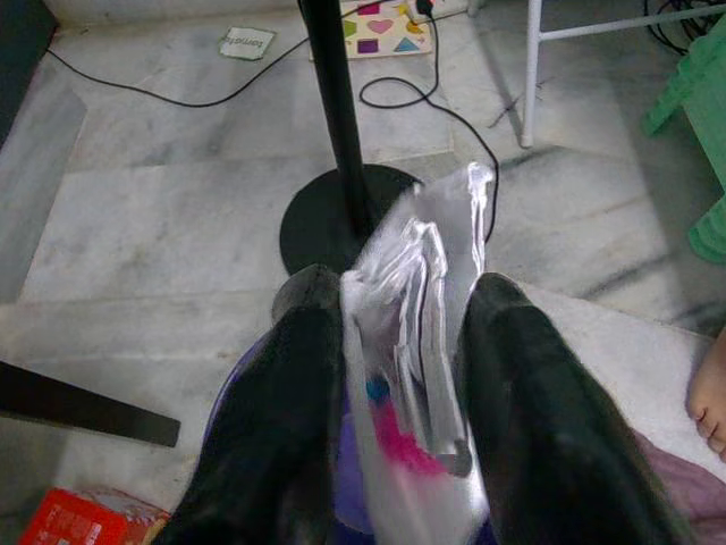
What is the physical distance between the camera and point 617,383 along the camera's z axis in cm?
64.4

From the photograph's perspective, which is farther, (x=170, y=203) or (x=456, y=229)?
(x=170, y=203)

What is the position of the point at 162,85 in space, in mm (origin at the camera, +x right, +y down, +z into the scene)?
(-422, -387, 974)

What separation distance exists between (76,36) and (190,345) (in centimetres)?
83.8

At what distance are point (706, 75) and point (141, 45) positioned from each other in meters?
1.10

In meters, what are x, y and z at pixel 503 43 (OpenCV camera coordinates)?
(0.294, -0.468, 0.956)

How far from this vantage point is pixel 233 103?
935mm

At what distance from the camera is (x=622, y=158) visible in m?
0.81

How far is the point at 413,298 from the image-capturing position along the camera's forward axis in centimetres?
8.7

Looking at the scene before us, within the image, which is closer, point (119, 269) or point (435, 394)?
point (435, 394)

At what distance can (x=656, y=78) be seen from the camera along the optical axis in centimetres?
88.2

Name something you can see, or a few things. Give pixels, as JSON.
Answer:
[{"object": "crumpled clear plastic wrapper", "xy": [419, 342]}]

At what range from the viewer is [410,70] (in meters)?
0.94

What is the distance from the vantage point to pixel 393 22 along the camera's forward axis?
1.01 meters

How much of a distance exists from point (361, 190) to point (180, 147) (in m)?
0.43

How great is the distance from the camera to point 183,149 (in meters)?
0.89

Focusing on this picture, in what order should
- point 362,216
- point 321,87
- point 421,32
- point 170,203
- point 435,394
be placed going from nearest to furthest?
point 435,394 → point 321,87 → point 362,216 → point 170,203 → point 421,32

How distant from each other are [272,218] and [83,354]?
0.37 m
